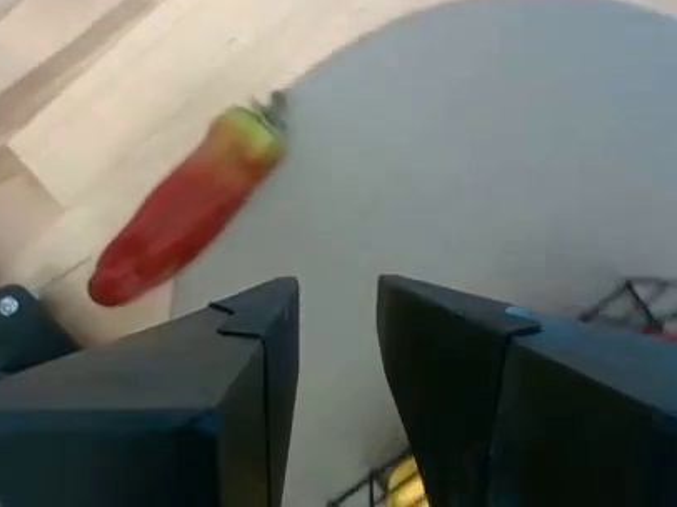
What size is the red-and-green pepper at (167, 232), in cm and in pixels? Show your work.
Real size ≈ 14.1 cm
Opposite edges: (105, 306), (284, 97)
Size in pixels = √((284 − 105)² + (306 − 97)²) = 275 px
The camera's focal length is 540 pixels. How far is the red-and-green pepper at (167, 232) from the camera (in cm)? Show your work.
Distance from the camera = focal length × real size / size in pixels = 540 × 14.1 / 275 = 27.7 cm
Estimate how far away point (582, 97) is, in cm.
28.1
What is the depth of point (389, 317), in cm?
9.7
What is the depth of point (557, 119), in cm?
28.2
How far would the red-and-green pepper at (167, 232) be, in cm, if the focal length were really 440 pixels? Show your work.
Distance from the camera = focal length × real size / size in pixels = 440 × 14.1 / 275 = 22.6 cm
